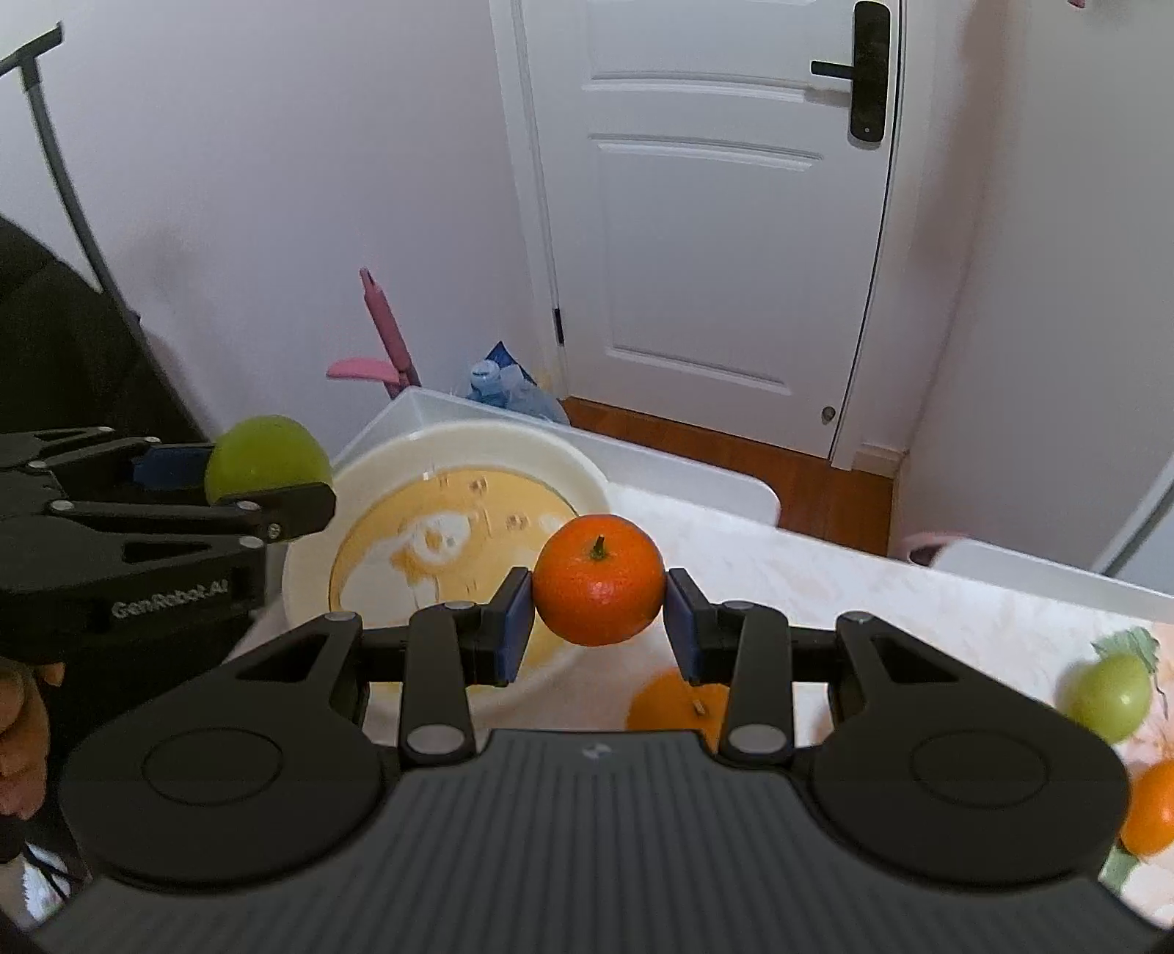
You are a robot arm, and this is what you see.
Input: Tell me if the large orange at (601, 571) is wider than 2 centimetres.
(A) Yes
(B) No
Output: (A) Yes
